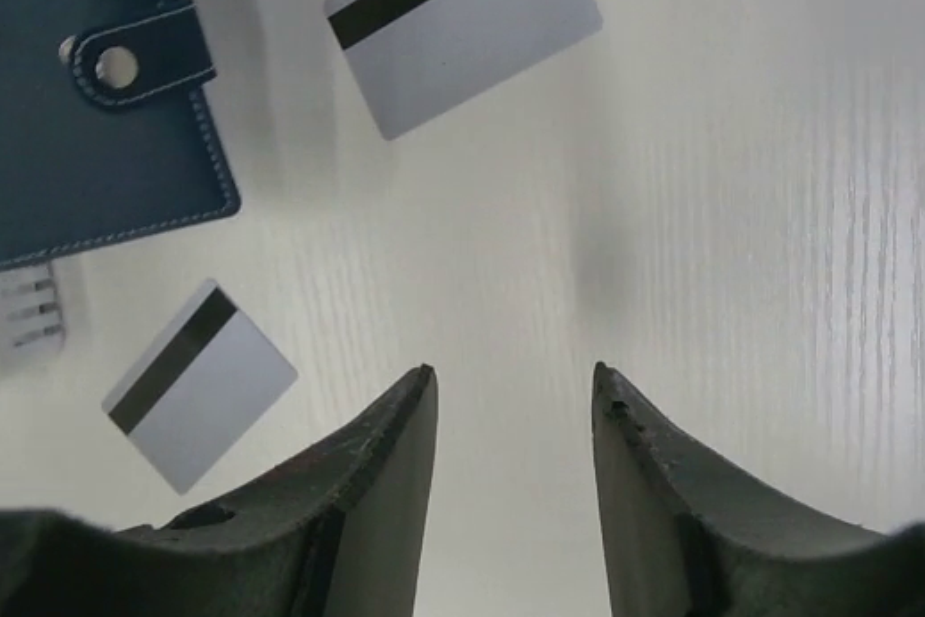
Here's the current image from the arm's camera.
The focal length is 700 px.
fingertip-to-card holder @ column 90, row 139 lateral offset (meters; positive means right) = -0.11
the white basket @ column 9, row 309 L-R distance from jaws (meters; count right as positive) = -0.20
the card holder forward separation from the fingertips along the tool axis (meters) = 0.07
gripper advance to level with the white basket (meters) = 0.09
